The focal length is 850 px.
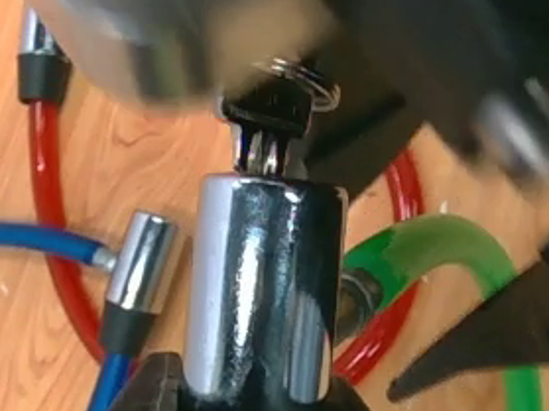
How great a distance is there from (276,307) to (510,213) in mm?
228

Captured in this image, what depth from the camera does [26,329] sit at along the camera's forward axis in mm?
406

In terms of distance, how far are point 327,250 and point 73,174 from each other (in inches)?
12.45

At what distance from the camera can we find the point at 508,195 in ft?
1.06

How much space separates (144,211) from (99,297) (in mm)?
60

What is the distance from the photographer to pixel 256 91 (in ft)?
0.40

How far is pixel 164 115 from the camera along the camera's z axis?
408 mm

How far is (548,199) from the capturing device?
317 mm

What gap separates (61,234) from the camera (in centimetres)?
38.1

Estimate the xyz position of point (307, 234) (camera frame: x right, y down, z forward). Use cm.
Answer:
(0.4, 0.4, 11.3)

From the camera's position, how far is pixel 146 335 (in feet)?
1.17

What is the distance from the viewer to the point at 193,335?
0.12 meters

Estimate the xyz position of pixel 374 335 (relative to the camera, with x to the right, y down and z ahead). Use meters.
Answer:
(0.039, 0.050, 0.326)

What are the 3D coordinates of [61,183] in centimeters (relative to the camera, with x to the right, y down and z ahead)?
(-10.3, -1.0, 41.4)

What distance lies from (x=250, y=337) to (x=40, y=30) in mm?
334

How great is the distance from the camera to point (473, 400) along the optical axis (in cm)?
31.3

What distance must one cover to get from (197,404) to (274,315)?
0.02 meters
